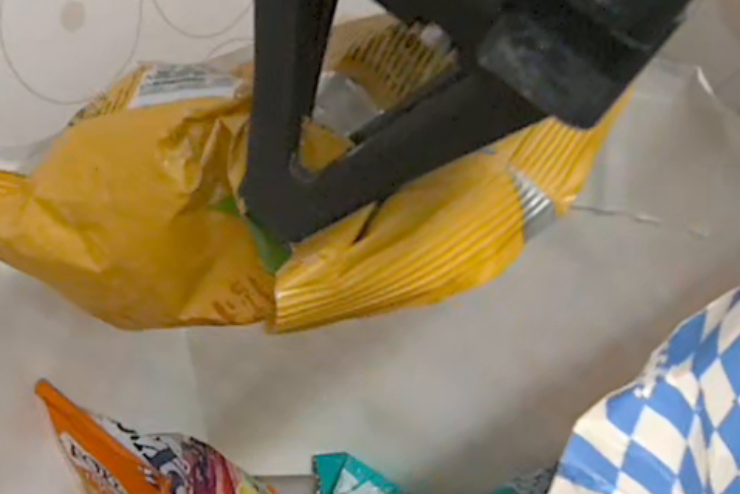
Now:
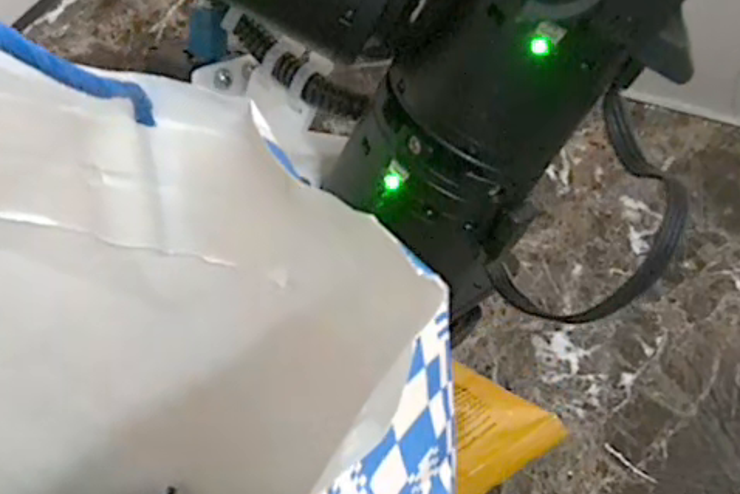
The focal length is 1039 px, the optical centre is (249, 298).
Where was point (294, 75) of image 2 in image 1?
moved
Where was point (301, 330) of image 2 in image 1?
[717, 281]
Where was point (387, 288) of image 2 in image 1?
out of view
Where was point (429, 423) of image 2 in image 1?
out of view
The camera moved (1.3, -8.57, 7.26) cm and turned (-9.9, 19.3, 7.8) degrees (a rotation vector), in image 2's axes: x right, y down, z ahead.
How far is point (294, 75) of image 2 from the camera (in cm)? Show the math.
Match in image 1: it moved, so can't triangulate
Depth ≈ 30.4 cm
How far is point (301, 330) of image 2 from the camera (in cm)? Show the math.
Match in image 1: (717, 281)
Lens distortion: small
Without the rotation = (717, 281) rotated by (9.9, -19.3, -7.8) degrees = (327, 70)
Disparity in y = 70 − 330 = -260 px
Pixels from centre = 70 − 298 = -228 px
Depth = (focal length × move down − pixels from centre × move ahead) / disparity = (1039 × (-8.57) − (-228) × 7.26) / (-260) = (-8904.23 − (-1655.28)) / (-260) = -7248.95 / (-260) = 27.9 cm
